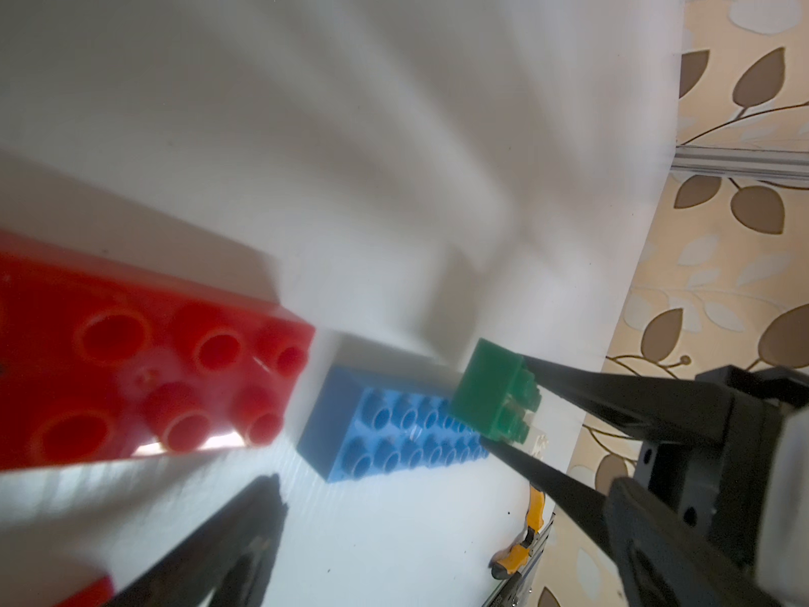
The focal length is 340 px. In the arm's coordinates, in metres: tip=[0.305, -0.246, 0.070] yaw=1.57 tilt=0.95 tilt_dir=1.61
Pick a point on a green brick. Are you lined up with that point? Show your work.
Green brick: pixel (495, 395)
Going straight down, the gripper lands at: (359, 433)
Error right in the picture ≈ 0.047 m
Error up in the picture ≈ -0.004 m
Picture right, in the arm's axes = (cos(yaw), sin(yaw)) = (cos(1.57), sin(1.57)) = (0.001, 1.000)
Picture up, in the arm's axes = (-sin(yaw), cos(yaw)) = (-1.000, 0.001)
Move = error right · picture right + error up · picture up = 0.047 · (0.001, 1.000) + (-0.004) · (-1.000, 0.001) = (0.004, 0.047) m
Goal = tip + move = (0.305, -0.246) + (0.004, 0.047) = (0.309, -0.199) m
Length of the move = √(0.004² + 0.047²) = 0.047 m
Lined up (within 0.02 m)? 0.047 ≥ 0.02, so no
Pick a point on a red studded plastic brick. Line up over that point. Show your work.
Red studded plastic brick: pixel (115, 359)
Going straight down, the gripper lands at: (359, 433)
Error right in the picture ≈ -0.047 m
Error up in the picture ≈ 0.055 m
Picture right, in the arm's axes = (cos(yaw), sin(yaw)) = (cos(1.57), sin(1.57)) = (0.001, 1.000)
Picture up, in the arm's axes = (-sin(yaw), cos(yaw)) = (-1.000, 0.001)
Move = error right · picture right + error up · picture up = -0.047 · (0.001, 1.000) + 0.055 · (-1.000, 0.001) = (-0.055, -0.047) m
Goal = tip + move = (0.305, -0.246) + (-0.055, -0.047) = (0.250, -0.293) m
Length of the move = √((-0.055)² + (-0.047)²) = 0.072 m
Already lined up (within 0.02 m)? 0.072 ≥ 0.02, so no
